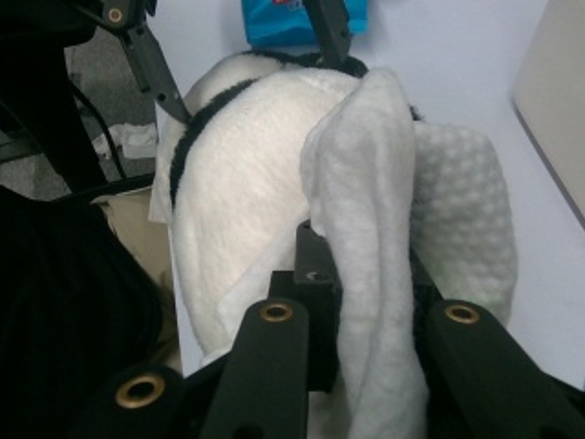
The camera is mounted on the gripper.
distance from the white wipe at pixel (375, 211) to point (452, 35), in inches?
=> 14.8 in
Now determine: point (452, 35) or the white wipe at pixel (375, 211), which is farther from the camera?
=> Point (452, 35)
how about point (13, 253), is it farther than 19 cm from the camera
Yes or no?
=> Yes
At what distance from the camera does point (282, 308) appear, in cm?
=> 7.4 cm
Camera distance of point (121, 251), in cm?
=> 42.1 cm
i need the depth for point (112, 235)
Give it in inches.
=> 17.0 in
